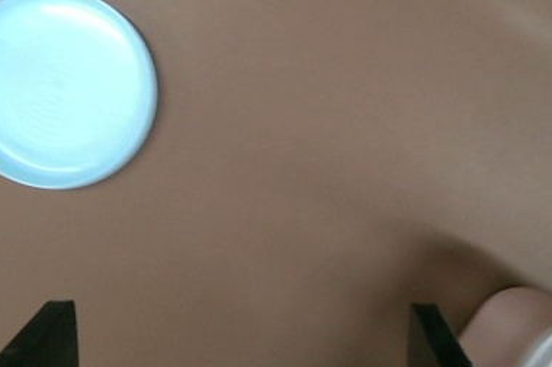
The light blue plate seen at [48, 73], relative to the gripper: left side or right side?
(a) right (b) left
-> b
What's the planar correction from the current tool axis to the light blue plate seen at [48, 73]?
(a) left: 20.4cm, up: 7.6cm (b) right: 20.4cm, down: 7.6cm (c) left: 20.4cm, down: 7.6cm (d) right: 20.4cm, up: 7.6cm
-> a
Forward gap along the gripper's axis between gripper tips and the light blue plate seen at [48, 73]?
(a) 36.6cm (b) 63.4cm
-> a
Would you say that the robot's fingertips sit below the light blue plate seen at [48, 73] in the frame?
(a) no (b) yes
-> b
